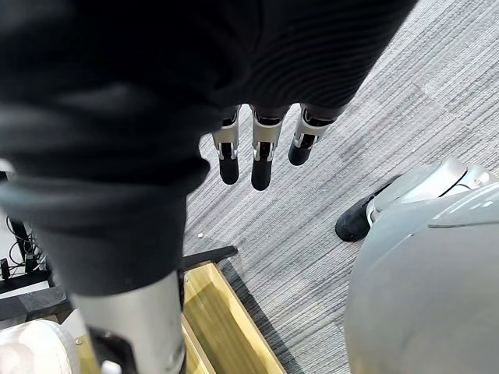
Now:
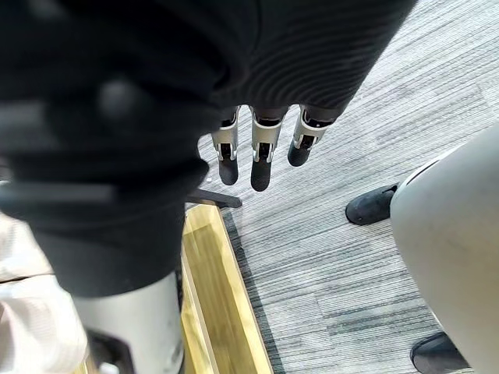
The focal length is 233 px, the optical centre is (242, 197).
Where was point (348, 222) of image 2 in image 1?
[342, 241]
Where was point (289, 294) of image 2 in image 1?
[311, 330]
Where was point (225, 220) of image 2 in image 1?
[226, 270]
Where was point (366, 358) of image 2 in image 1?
out of view
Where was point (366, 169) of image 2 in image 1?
[341, 187]
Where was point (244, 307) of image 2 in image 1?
[267, 359]
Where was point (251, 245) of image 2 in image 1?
[258, 288]
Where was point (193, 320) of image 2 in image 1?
out of view
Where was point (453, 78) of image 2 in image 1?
[389, 84]
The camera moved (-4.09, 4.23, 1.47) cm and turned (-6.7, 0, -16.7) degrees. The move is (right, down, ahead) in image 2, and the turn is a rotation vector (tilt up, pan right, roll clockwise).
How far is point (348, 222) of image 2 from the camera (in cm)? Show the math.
Match in image 1: (342, 241)
Lens distortion: small
Without the rotation = (342, 241) rotated by (6.7, 0, 16.7) degrees = (327, 240)
Disparity in x = 327 - 348 = -21 px
Pixels from centre = 327 - 242 = 85 px
Depth = (focal length * move right - pixels from centre * move ahead) / disparity = (233 * (-4.09) - 85 * 1.47) / (-21) = (-952.97 - 124.95) / (-21) = -1077.92 / (-21) = 51.3 cm
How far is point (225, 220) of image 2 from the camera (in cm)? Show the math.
Match in image 1: (226, 270)
Lens distortion: small
Without the rotation = (226, 270) rotated by (6.7, 0, 16.7) degrees = (211, 234)
Disparity in x = 211 - 225 = -14 px
Pixels from centre = 211 - 242 = -31 px
Depth = (focal length * move right - pixels from centre * move ahead) / disparity = (233 * (-4.09) - (-31) * 1.47) / (-14) = (-952.97 - (-45.57)) / (-14) = -907.4 / (-14) = 64.8 cm
